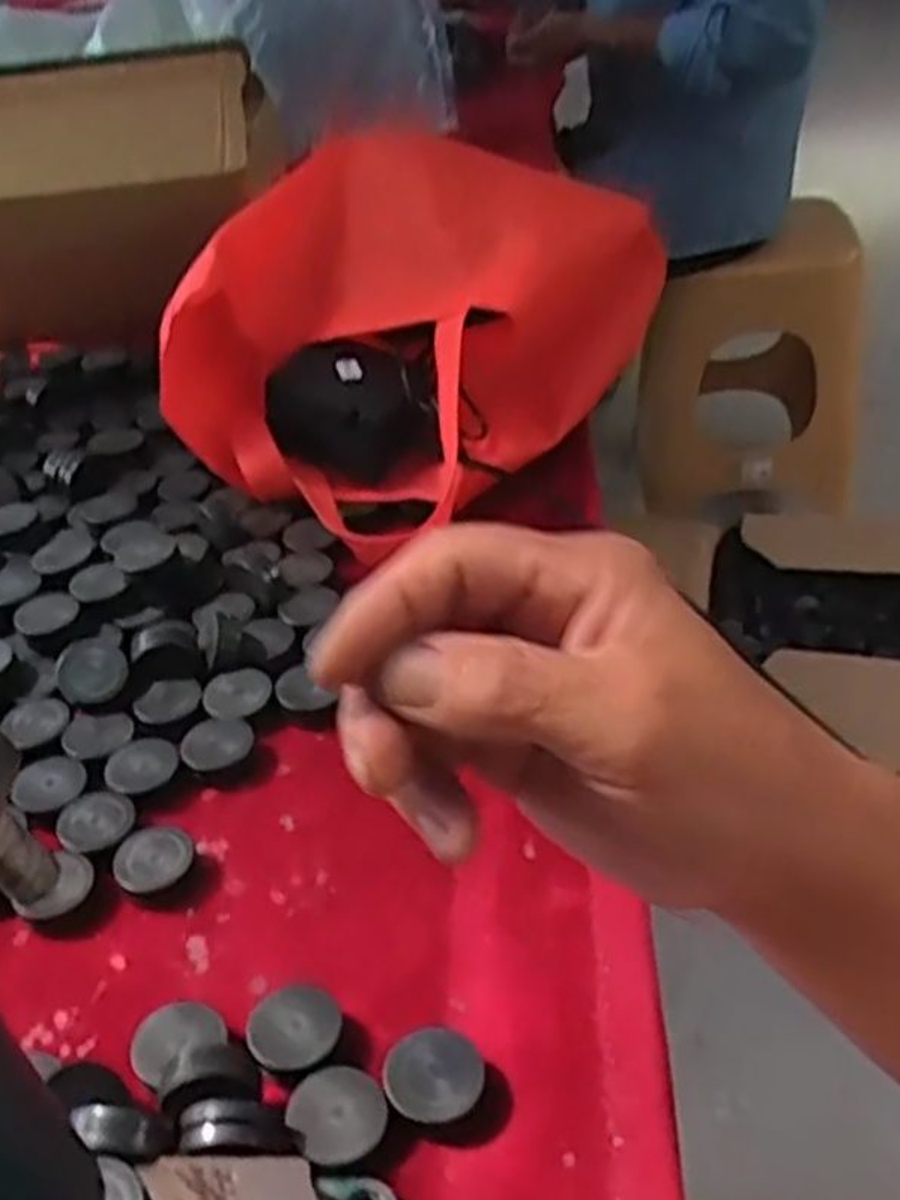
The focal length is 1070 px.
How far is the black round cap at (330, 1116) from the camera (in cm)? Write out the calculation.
Opposite edges: (335, 1064), (335, 1169)
Actual span ≈ 3.4 cm
Span in the image = 1169 − 1064 = 105 px
Distance from the camera = focal length × actual span / span in the image = 1070 × 3.4 / 105 = 34.6 cm
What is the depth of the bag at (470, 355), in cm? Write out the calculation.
Opposite edges: (528, 165), (264, 501)
Actual span ≈ 27.2 cm
Span in the image = √((528 − 264)² + (501 − 165)²) = 427 px
Distance from the camera = focal length × actual span / span in the image = 1070 × 27.2 / 427 = 68.2 cm
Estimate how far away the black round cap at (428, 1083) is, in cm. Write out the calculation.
Opposite edges: (381, 1076), (486, 1076)
Actual span ≈ 3.5 cm
Span in the image = 486 − 381 = 105 px
Distance from the camera = focal length × actual span / span in the image = 1070 × 3.5 / 105 = 35.7 cm
